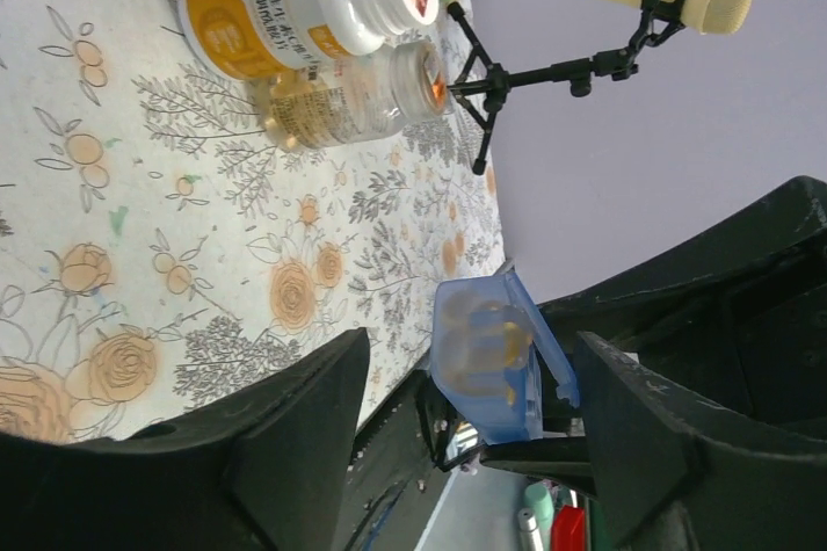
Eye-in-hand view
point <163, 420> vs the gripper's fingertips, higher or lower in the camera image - lower
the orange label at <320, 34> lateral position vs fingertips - 0.065 m left
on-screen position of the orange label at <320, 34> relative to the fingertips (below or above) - above
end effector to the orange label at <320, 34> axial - 0.135 m
